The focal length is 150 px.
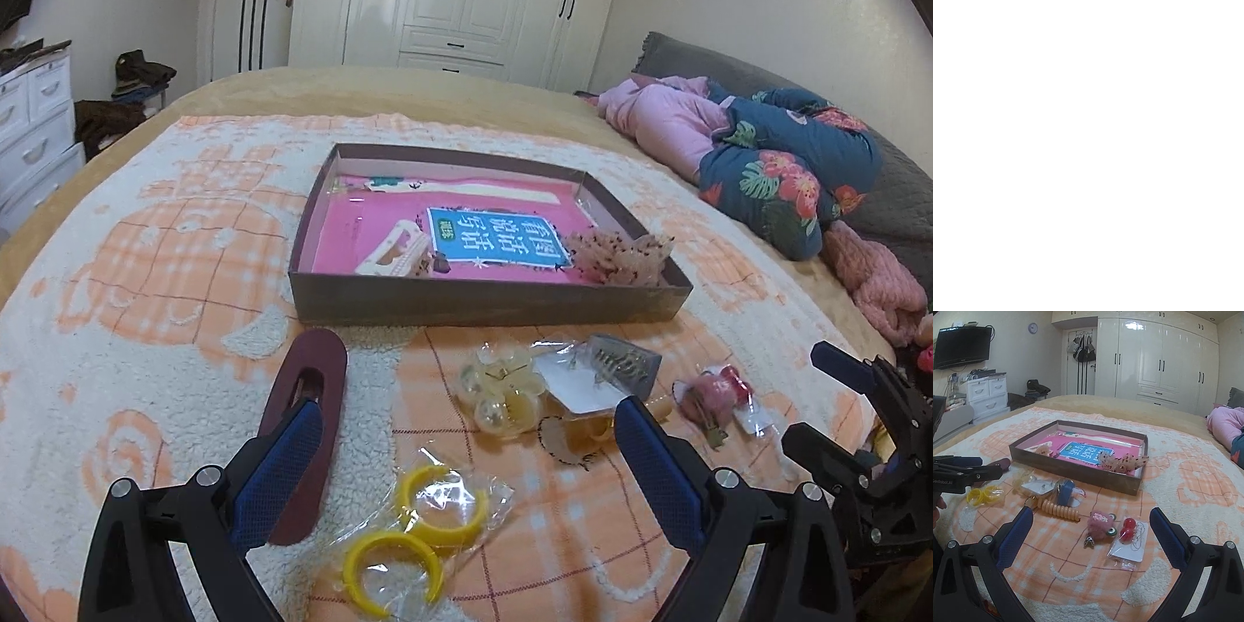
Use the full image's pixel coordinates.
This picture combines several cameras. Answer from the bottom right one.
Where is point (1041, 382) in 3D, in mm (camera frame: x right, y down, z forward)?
(-928, -1657, 2452)

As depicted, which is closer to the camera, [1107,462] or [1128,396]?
[1107,462]

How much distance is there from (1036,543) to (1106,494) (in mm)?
142

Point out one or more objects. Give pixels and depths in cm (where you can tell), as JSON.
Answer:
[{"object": "peach coiled spiral hair tie", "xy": [1059, 509]}, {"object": "plastic sleeve", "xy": [1128, 538], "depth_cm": 15.6}, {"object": "blue clip", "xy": [1065, 494], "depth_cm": 20.2}]

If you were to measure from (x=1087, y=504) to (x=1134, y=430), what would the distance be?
0.381 meters

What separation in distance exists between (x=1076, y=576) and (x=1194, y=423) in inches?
51.17

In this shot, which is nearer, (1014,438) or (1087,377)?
(1014,438)

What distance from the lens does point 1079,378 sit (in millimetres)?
2953

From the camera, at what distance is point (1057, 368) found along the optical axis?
2807 millimetres

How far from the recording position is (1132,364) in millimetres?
2063

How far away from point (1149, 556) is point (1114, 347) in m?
2.936

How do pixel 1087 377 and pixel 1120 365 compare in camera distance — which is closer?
pixel 1120 365

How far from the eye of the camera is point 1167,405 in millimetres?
2236

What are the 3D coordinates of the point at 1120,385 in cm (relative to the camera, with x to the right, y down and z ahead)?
(58.3, -148.6, 233.9)

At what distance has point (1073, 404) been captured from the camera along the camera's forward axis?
102.5 cm

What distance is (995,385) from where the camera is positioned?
3.983 ft

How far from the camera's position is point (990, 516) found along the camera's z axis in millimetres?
182

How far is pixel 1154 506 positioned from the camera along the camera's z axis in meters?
0.220
